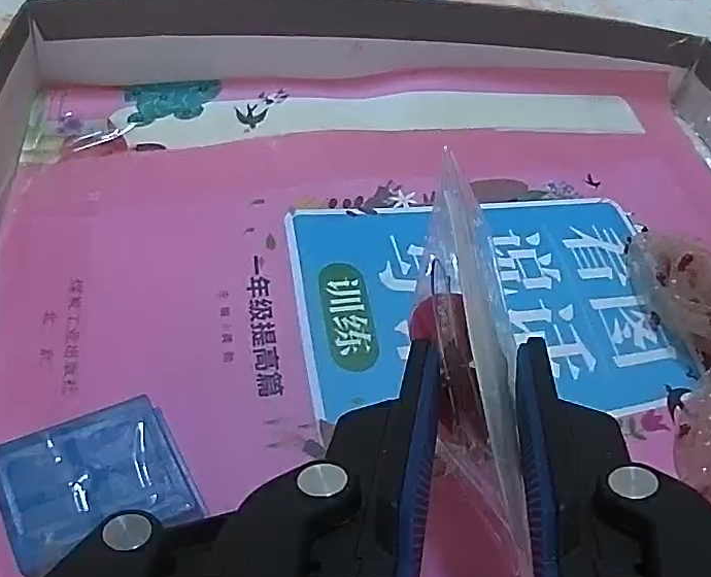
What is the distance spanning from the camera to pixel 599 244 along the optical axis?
0.21m

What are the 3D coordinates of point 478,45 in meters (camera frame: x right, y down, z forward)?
(0.048, -0.099, 0.242)

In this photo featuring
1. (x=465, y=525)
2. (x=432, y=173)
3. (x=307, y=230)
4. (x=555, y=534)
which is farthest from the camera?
(x=432, y=173)

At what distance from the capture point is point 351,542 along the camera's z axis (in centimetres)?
7.3

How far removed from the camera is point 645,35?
24.8 cm

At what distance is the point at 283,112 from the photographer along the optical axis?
0.23 metres

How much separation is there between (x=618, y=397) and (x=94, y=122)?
0.20m

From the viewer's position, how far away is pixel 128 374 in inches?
6.22

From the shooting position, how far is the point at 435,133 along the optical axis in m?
0.23

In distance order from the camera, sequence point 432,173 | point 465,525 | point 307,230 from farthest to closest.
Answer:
point 432,173 → point 307,230 → point 465,525

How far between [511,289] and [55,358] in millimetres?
134

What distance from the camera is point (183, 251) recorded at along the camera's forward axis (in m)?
0.18

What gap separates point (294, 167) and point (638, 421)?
136 mm

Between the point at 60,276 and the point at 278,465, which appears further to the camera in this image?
the point at 60,276

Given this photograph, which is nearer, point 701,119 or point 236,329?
point 236,329

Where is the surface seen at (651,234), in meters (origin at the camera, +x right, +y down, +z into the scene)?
(0.100, -0.017, 0.198)

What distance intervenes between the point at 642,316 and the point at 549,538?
13.9 cm

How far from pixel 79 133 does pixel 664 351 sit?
0.21m

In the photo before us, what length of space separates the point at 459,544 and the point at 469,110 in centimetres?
16.9

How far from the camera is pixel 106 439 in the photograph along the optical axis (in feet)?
0.40

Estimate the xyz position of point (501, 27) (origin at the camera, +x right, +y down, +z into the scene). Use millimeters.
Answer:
(57, -106, 238)

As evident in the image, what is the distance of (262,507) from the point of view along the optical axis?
0.07 metres

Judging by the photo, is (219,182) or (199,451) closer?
(199,451)
